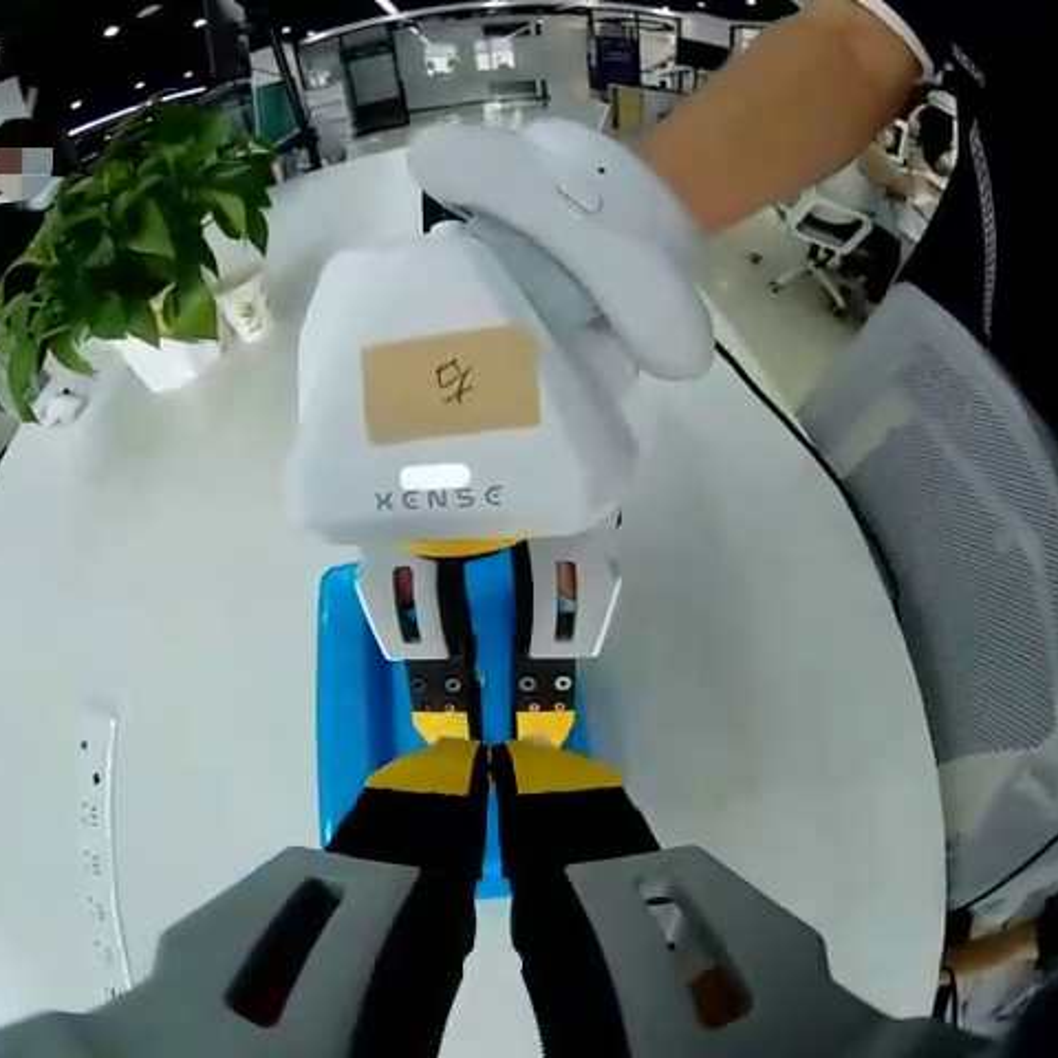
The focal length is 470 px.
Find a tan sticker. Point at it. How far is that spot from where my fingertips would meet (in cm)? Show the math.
Where the fingertips would meet: at (500, 747), depth ≈ 11.6 cm
Tan sticker: at (452, 384), depth ≈ 6.3 cm
Forward = object depth - fingertip depth = 6.3 - 11.6 = -5.3 cm
Right of the fingertips ≈ -0.8 cm
Down from the fingertips ≈ -7.9 cm
Total distance = sqrt(forward^2 + right^2 + down^2) = sqrt((-5.3)^2 + (-0.8)^2 + (-7.9)^2) = 9.5 cm
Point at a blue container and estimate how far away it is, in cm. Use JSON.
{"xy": [364, 704], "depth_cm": 24.0}
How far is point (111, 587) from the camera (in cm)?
31.1
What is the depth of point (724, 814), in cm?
19.1
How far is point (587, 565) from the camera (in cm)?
14.1
